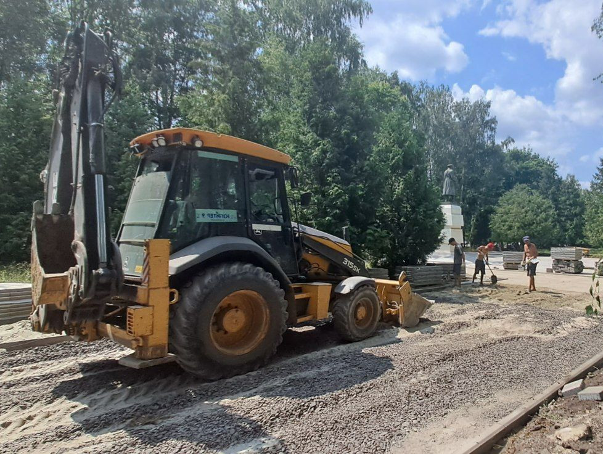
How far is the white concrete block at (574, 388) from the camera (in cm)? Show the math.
Edge pixels: (561, 393), (584, 385)
Actual size ≈ 25.5 cm
Size in the image = √((584 - 561)² + (393 - 385)²) = 24 px
Focal length ≈ 430 px
Depth = focal length × actual size / size in the image = 430 × 25.5 / 24 = 456.9 cm
